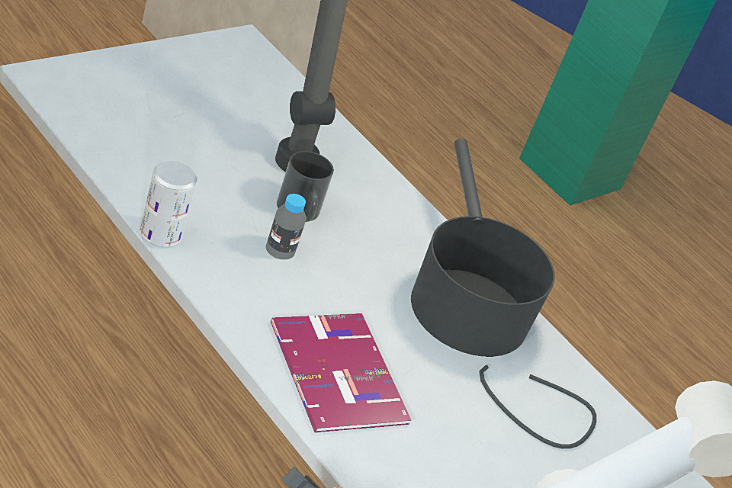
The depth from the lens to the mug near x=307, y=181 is two hundred twenty centimetres.
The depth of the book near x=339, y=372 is two hundred one centimetres.
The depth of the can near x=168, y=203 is two hundred six centimetres.
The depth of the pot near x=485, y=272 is two hundred twenty-seven centimetres.
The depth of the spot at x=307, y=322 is two hundred seven centimetres.
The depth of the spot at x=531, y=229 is three hundred sixty-two centimetres.
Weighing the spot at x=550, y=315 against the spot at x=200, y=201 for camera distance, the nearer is the spot at x=200, y=201.
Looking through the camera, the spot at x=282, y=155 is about two hundred thirty-three centimetres away.
